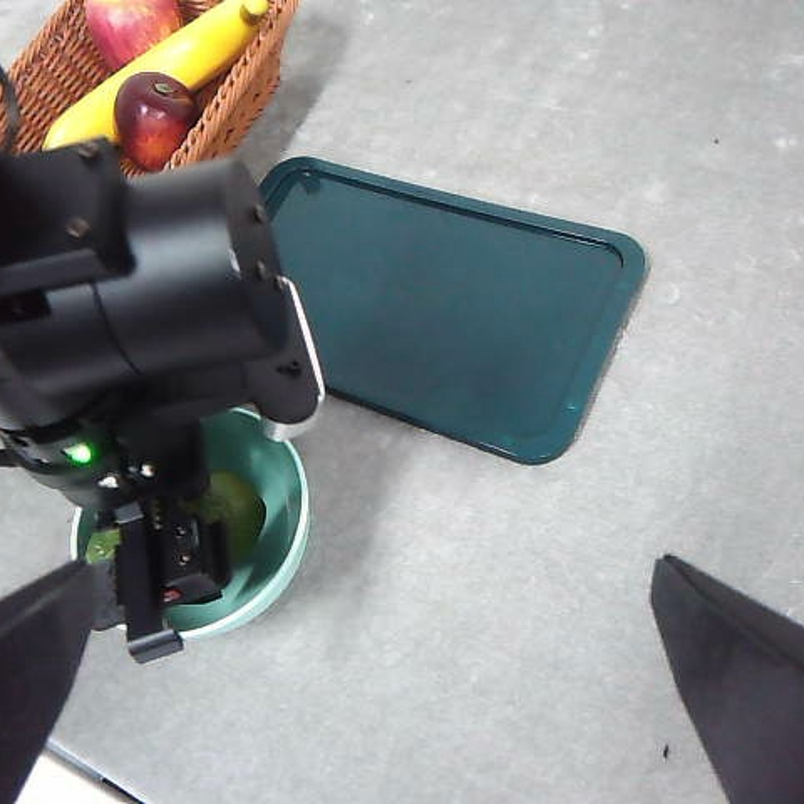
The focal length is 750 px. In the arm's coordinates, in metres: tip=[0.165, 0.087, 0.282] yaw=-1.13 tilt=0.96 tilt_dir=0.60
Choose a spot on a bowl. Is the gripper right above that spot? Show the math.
Bowl: pixel (285, 536)
Spot straight below the gripper: (499, 778)
Gap right in the image ~ -0.096 m
Gap up in the image ~ 0.106 m
Image right, in the arm's axes = (cos(yaw), sin(yaw)) = (cos(-1.13), sin(-1.13)) = (0.427, -0.904)
Image up, in the arm's axes = (-sin(yaw), cos(yaw)) = (0.904, 0.427)
Move = gap right * image right + gap up * image up = -0.096 * (0.427, -0.904) + 0.106 * (0.904, 0.427) = (0.055, 0.132) m
New position = tip + move = (0.165, 0.087) + (0.055, 0.132) = (0.220, 0.219) m
Distance to move = sqrt(0.055**2 + 0.132**2) = 0.143 m
Lined up (within 0.02 m)? 0.143 >= 0.02, so no
